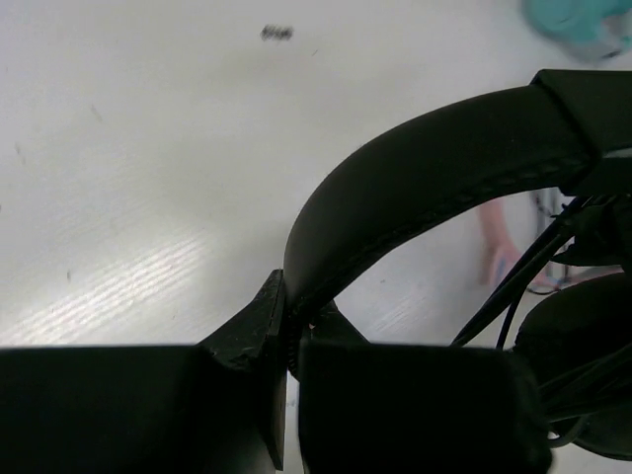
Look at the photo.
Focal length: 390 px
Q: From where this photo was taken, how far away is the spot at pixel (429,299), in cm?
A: 38.0 centimetres
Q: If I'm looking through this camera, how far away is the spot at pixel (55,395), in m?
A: 0.032 metres
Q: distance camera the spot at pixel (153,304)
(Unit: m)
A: 0.317 metres
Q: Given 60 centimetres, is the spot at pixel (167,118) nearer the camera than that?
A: yes
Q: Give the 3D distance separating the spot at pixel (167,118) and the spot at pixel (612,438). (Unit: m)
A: 0.352 metres
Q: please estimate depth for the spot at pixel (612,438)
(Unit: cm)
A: 15.2 centimetres
